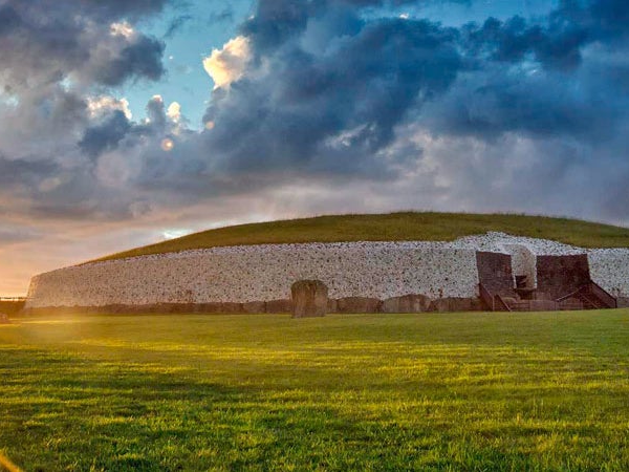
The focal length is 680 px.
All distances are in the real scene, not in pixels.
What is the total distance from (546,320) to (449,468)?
59.3ft

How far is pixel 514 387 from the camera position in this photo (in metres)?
9.16

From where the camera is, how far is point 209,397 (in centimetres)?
899

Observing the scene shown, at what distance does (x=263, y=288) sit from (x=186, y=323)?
16112 millimetres

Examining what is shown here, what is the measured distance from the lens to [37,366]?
42.3 feet

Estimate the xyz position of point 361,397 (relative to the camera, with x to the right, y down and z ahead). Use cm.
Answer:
(59, 204, 861)

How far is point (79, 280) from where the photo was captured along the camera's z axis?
53604mm

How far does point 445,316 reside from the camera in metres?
28.2

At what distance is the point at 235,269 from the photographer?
46348 millimetres

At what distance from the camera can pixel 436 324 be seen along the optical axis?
22108mm

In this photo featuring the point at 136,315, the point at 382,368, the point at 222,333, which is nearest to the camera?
the point at 382,368

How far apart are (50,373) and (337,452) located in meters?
7.53

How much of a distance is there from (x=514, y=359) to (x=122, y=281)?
42.1 meters

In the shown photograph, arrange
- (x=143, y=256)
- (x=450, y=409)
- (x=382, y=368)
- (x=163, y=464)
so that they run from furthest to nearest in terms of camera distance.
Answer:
(x=143, y=256) → (x=382, y=368) → (x=450, y=409) → (x=163, y=464)

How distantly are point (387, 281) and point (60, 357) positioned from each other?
1206 inches

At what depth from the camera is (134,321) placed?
1268 inches

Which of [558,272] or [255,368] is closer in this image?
[255,368]

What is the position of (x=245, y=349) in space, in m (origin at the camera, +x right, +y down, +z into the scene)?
(-1.59, 2.62, 15.62)

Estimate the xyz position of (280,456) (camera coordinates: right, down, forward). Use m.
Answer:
(-0.30, 1.93, 5.92)

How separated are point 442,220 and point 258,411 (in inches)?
2116

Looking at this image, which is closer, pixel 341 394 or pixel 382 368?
pixel 341 394

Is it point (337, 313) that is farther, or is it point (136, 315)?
point (136, 315)

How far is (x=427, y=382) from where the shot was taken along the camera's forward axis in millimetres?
9722
